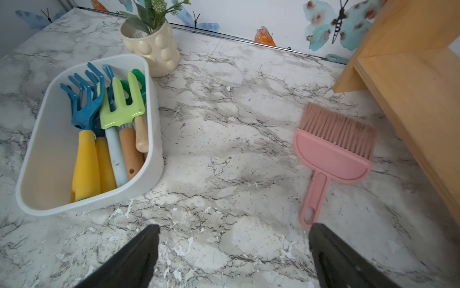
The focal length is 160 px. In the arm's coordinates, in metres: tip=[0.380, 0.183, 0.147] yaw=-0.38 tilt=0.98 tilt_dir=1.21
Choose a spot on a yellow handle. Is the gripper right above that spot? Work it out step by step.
Yellow handle: at (87, 182)
Where the gripper would land: (233, 238)
Offset right in the image ≈ -0.187 m
Offset up in the image ≈ 0.056 m
Image right, in the arm's axes = (cos(yaw), sin(yaw)) = (cos(-0.38), sin(-0.38)) = (0.929, -0.371)
Image up, in the arm's axes = (-sin(yaw), cos(yaw)) = (0.371, 0.929)
Move = offset right × image right + offset up × image up = -0.187 × (0.929, -0.371) + 0.056 × (0.371, 0.929) = (-0.153, 0.121) m
New position = tip + move = (0.380, 0.183) + (-0.153, 0.121) = (0.227, 0.304) m
Distance to move = √((-0.153)² + 0.121²) = 0.195 m
Lined up (within 0.02 m)? 0.195 ≥ 0.02, so no
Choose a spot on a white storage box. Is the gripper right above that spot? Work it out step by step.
White storage box: at (43, 187)
Where the gripper would land: (233, 238)
Offset right in the image ≈ -0.236 m
Offset up in the image ≈ 0.048 m
Image right, in the arm's axes = (cos(yaw), sin(yaw)) = (cos(-0.38), sin(-0.38)) = (0.929, -0.371)
Image up, in the arm's axes = (-sin(yaw), cos(yaw)) = (0.371, 0.929)
Move = offset right × image right + offset up × image up = -0.236 × (0.929, -0.371) + 0.048 × (0.371, 0.929) = (-0.201, 0.132) m
New position = tip + move = (0.380, 0.183) + (-0.201, 0.132) = (0.179, 0.315) m
Distance to move = √((-0.201)² + 0.132²) = 0.240 m
Lined up (within 0.02 m)? 0.240 ≥ 0.02, so no
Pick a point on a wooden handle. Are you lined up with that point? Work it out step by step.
Wooden handle: at (139, 120)
Where the gripper would land: (233, 238)
Offset right in the image ≈ -0.142 m
Offset up in the image ≈ 0.143 m
Image right, in the arm's axes = (cos(yaw), sin(yaw)) = (cos(-0.38), sin(-0.38)) = (0.929, -0.371)
Image up, in the arm's axes = (-sin(yaw), cos(yaw)) = (0.371, 0.929)
Move = offset right × image right + offset up × image up = -0.142 × (0.929, -0.371) + 0.143 × (0.371, 0.929) = (-0.079, 0.186) m
New position = tip + move = (0.380, 0.183) + (-0.079, 0.186) = (0.301, 0.369) m
Distance to move = √((-0.079)² + 0.186²) = 0.202 m
Lined up (within 0.02 m)? 0.202 ≥ 0.02, so no
